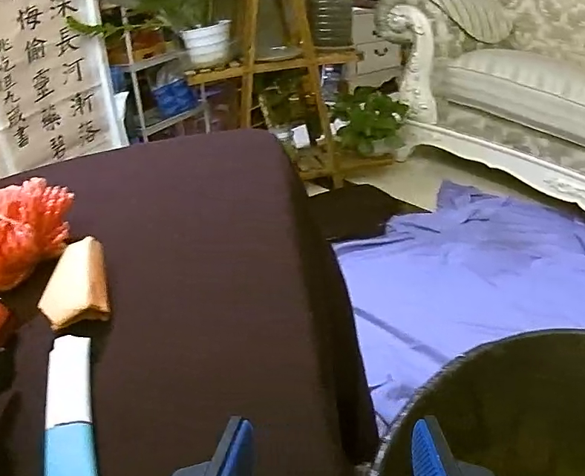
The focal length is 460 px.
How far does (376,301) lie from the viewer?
109.3cm

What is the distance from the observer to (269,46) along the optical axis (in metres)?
1.407

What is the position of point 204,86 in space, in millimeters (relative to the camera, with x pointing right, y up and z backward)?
(-334, 576, -1644)

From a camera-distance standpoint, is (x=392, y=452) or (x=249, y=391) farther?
(x=392, y=452)

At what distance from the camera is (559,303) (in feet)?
3.346

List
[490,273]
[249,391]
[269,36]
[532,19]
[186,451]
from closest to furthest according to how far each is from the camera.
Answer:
[186,451], [249,391], [490,273], [269,36], [532,19]

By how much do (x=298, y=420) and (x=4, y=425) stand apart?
0.127 m

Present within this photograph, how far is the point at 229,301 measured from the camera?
20.9cm

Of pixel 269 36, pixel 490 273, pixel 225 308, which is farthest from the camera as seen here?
pixel 269 36

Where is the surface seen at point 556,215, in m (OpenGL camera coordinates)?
(0.874, 0.105, -1.356)

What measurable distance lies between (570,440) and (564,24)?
1.914 meters

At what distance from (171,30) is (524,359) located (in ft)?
4.986

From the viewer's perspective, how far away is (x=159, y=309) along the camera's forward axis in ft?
0.684

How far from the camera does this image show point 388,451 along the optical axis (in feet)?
0.686

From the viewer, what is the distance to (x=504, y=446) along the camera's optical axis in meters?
0.286

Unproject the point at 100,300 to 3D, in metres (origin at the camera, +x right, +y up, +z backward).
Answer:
(-0.090, -0.026, -0.199)

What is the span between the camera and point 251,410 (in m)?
0.157

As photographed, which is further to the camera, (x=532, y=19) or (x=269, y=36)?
(x=532, y=19)

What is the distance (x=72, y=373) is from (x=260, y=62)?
1305 millimetres

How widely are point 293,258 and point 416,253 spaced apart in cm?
106.5

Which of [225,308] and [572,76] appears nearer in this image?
[225,308]

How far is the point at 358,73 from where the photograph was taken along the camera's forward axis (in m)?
2.480

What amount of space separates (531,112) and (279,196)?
130.2cm
